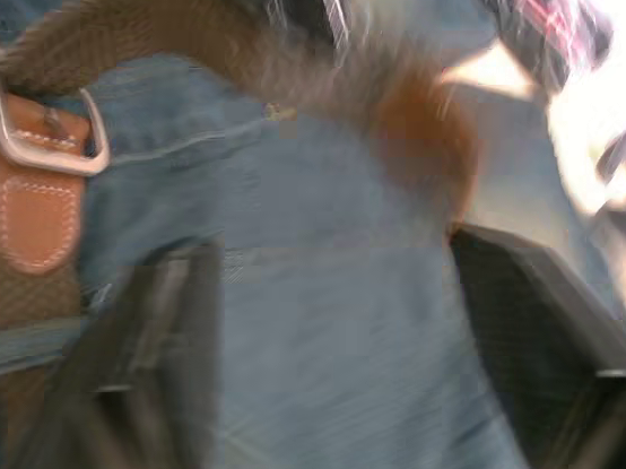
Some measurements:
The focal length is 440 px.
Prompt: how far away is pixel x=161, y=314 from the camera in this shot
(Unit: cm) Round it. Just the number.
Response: 6

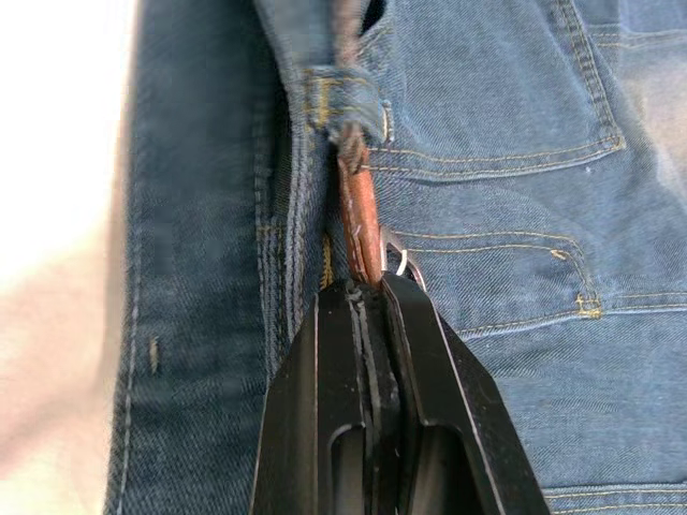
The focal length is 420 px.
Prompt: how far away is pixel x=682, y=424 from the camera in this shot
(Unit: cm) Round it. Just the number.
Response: 17

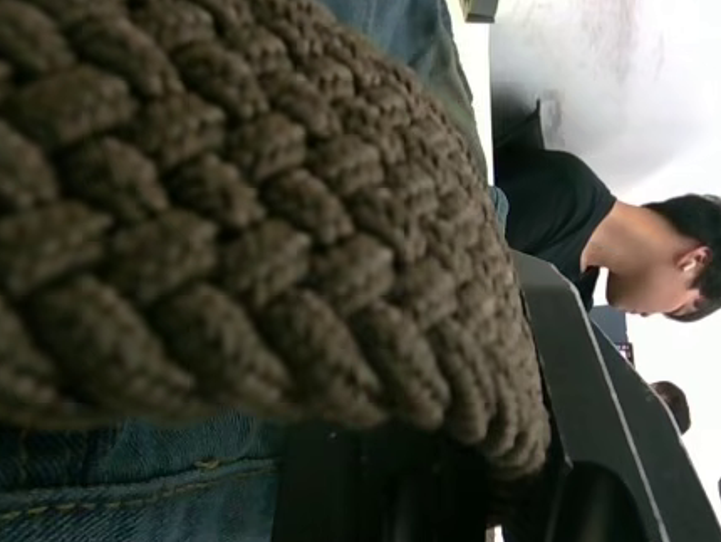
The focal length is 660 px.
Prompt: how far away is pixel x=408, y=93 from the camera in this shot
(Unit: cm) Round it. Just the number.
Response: 7

